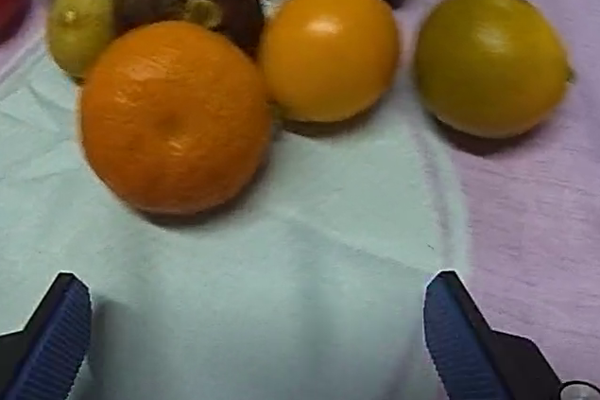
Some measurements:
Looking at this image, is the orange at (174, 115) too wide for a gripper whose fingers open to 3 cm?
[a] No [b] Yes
[b]
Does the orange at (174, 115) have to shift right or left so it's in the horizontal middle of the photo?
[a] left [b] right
[b]
